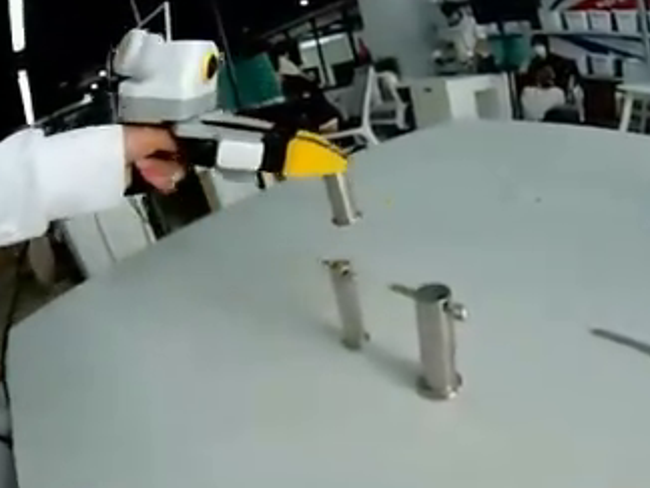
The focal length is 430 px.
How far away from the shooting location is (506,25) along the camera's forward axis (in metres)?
3.570

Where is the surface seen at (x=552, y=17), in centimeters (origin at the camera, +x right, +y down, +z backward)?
(289.0, -309.8, -436.6)

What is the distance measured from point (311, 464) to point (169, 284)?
337mm

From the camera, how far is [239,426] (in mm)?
238

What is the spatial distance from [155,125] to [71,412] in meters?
0.241

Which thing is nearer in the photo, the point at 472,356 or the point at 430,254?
the point at 472,356

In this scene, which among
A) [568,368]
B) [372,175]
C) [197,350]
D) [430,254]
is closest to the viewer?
[568,368]

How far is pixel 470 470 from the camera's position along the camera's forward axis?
174 millimetres

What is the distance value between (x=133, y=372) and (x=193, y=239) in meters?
0.320

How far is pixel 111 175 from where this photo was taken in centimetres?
30.1

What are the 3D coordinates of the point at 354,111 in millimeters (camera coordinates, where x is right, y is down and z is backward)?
(172, -790, -2429)

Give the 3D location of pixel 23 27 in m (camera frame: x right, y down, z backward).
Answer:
(-2.954, -2.404, -3.083)

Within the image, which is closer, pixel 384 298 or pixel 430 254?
pixel 384 298

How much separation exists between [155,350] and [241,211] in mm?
381

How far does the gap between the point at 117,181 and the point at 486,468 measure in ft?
1.047

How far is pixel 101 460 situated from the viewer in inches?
8.94

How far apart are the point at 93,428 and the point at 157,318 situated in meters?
0.156

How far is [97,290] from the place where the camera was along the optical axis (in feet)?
1.748

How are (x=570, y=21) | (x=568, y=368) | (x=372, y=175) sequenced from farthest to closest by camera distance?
(x=570, y=21)
(x=372, y=175)
(x=568, y=368)

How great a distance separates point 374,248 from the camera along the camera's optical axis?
438mm

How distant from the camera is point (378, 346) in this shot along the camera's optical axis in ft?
0.933

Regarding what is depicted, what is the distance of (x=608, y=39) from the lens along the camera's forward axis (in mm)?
3930

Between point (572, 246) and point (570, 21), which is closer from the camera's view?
point (572, 246)
